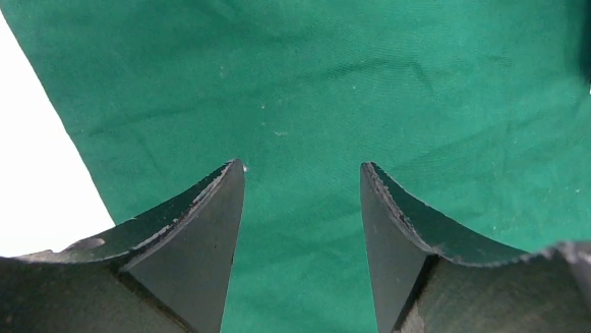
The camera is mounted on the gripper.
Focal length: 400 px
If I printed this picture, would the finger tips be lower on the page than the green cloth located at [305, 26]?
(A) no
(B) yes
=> (B) yes
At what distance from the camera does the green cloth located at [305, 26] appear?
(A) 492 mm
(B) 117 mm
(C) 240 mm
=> (C) 240 mm
